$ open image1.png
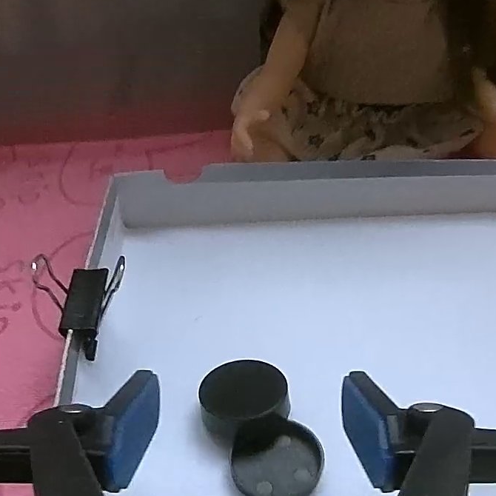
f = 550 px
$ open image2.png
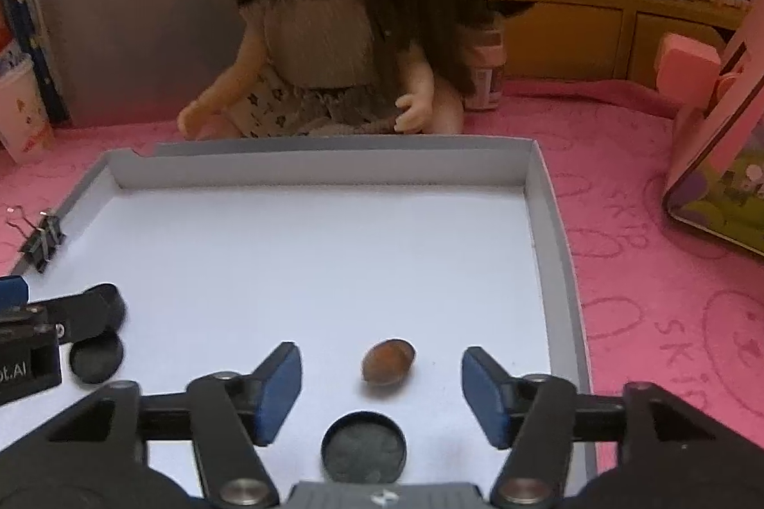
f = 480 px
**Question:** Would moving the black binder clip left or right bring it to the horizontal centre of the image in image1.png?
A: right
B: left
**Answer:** A

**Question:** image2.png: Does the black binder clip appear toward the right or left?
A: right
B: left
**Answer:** B

